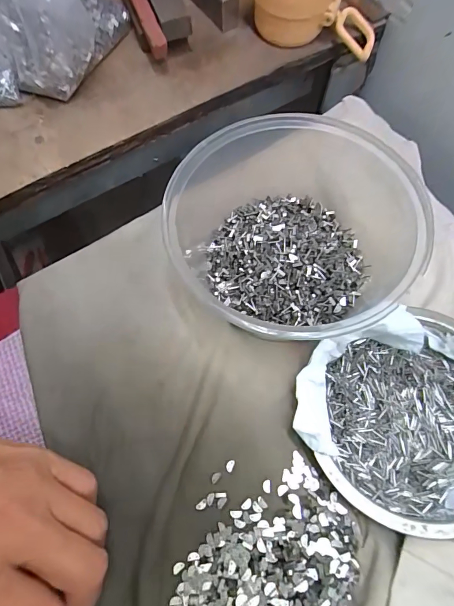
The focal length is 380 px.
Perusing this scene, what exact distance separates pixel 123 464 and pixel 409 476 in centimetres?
16.3

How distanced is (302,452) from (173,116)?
0.26 m

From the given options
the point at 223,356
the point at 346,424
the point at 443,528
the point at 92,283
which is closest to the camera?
the point at 443,528

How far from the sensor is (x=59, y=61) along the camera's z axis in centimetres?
28.2

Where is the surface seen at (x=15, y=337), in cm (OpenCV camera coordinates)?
(-14.4, 2.4, 25.7)

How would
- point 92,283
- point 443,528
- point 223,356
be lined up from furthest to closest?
point 92,283 → point 223,356 → point 443,528

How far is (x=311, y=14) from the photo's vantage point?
0.955 ft

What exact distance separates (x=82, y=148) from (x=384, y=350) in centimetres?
25.4

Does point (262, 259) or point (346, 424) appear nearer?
point (346, 424)

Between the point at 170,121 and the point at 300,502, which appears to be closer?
the point at 300,502

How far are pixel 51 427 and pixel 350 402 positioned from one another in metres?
0.19

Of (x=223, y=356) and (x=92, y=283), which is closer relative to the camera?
(x=223, y=356)

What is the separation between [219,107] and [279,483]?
0.915 feet

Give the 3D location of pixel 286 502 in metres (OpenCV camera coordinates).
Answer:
(0.033, 0.111, 0.211)

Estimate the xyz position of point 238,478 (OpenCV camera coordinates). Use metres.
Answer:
(0.006, 0.101, 0.216)

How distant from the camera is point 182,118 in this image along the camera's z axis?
29.6cm

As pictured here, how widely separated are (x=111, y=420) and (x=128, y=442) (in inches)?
0.72

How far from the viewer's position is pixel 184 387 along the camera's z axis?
0.24 meters

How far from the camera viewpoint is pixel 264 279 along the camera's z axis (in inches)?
9.70

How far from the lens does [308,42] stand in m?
0.32

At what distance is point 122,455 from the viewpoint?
221 millimetres

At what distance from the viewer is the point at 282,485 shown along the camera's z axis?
214 millimetres

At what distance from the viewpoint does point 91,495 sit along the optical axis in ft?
0.64
